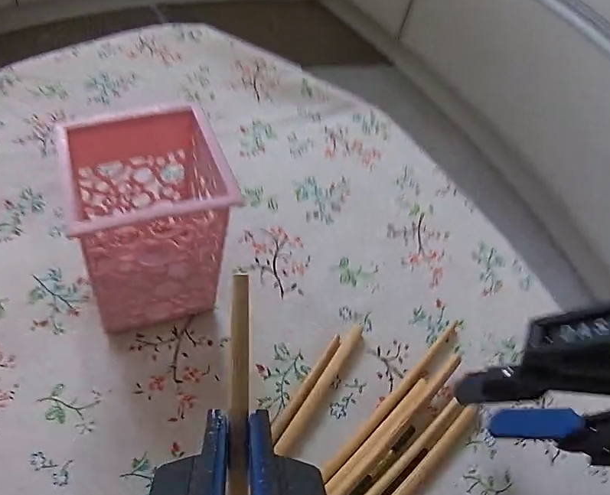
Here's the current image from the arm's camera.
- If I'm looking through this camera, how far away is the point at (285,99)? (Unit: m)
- 0.439 m.
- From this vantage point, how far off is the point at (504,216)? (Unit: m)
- 0.860 m.
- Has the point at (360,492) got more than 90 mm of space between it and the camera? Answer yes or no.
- Yes.
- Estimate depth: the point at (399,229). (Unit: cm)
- 36.4 cm.
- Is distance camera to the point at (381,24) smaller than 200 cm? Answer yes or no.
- Yes.
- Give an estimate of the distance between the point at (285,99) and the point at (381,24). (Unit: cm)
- 79.6 cm.
